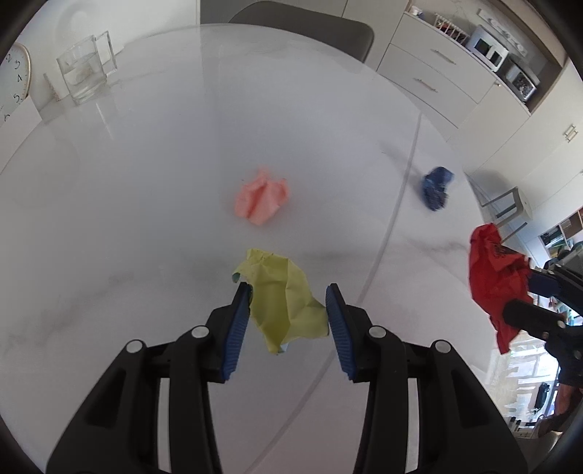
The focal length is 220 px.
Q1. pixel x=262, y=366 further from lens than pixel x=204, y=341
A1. yes

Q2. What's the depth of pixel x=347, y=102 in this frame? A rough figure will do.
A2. 287mm

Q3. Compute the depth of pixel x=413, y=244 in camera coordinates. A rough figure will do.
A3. 206mm

